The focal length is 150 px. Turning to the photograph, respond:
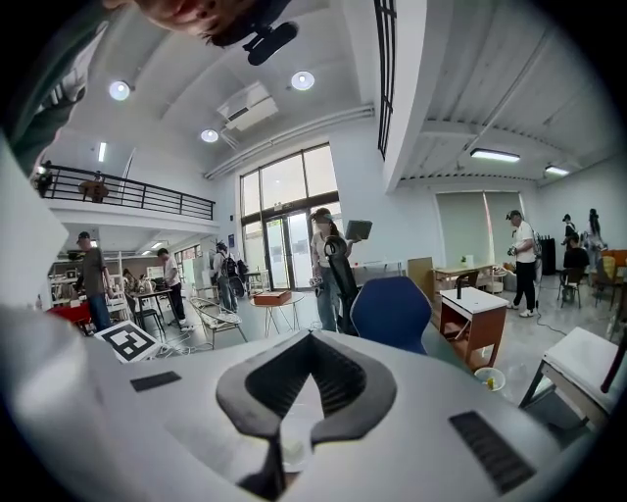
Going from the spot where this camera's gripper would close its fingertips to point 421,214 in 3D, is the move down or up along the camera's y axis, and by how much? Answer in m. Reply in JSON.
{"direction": "up", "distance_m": 1.013}

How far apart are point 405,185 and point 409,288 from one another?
314.2 centimetres

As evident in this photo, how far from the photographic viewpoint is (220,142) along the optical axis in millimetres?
3873

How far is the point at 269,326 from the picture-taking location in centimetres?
205.0

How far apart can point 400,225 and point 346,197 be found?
4.602ft

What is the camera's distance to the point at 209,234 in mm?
4629

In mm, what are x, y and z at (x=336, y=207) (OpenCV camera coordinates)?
(584, -1297, 3697)

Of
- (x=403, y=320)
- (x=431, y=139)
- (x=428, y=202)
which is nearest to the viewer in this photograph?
(x=403, y=320)

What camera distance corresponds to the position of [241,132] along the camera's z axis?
3.632 m

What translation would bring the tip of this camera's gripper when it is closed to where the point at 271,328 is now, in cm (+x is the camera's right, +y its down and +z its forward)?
(-60.6, 98.9, 188.7)

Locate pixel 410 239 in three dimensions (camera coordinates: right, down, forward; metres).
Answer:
(2.124, -0.389, 2.895)

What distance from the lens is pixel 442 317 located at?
3.821 feet

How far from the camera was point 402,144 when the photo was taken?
144.3 cm

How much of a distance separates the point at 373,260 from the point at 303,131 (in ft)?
12.614

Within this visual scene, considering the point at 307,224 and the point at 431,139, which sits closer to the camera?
the point at 431,139

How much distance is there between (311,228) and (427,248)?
2884 millimetres

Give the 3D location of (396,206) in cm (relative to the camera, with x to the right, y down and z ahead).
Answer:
(184.5, -114.5, 297.4)

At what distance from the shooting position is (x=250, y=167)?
423.3 cm

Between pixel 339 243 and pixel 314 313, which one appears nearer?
pixel 339 243

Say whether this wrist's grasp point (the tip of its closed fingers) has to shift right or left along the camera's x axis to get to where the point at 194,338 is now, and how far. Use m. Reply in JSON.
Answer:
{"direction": "left", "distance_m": 1.691}

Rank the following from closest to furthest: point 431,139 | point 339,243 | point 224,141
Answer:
point 339,243
point 431,139
point 224,141

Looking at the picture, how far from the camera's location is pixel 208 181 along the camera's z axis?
174.40 inches

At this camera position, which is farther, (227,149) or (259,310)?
(227,149)

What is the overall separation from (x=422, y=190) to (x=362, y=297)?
340.8 centimetres

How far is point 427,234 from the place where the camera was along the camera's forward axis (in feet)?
9.089

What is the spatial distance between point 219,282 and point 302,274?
2.127 meters

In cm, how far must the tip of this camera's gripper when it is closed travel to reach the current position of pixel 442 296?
170.4
